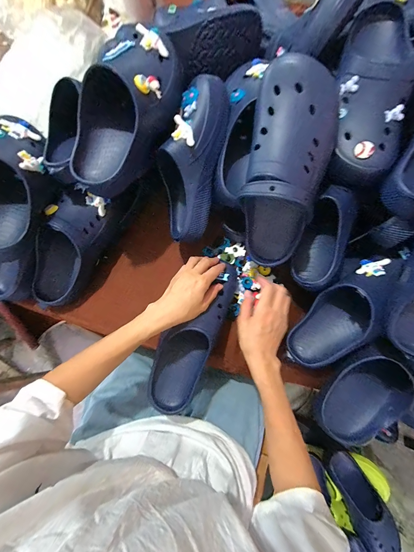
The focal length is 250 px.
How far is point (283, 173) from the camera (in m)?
0.332
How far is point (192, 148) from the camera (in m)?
0.400
